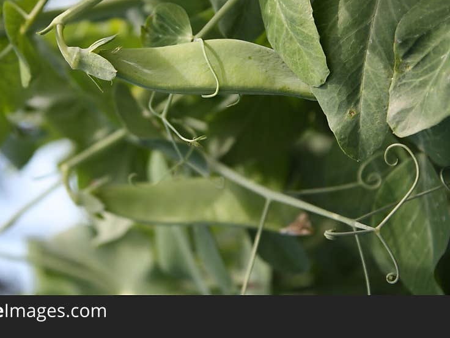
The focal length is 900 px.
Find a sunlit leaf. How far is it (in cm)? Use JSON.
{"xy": [362, 46], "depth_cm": 25.4}
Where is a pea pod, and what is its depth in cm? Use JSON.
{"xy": [197, 76], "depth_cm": 25.6}
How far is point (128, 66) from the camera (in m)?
0.250
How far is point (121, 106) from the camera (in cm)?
34.3
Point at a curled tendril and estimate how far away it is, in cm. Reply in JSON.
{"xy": [412, 186], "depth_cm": 28.0}
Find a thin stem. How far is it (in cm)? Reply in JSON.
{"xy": [280, 195], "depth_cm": 32.1}
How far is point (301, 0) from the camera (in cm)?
24.9
